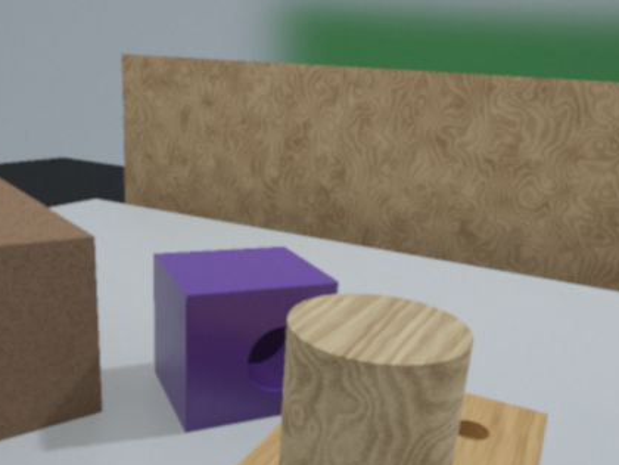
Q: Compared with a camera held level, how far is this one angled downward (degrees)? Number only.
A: 13
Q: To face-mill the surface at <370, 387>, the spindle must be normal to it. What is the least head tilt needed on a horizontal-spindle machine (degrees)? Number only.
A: 0
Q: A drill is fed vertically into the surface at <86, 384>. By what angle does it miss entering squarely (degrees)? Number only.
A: 90
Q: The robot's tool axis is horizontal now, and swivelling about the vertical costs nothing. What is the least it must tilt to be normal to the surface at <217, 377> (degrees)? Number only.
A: 0
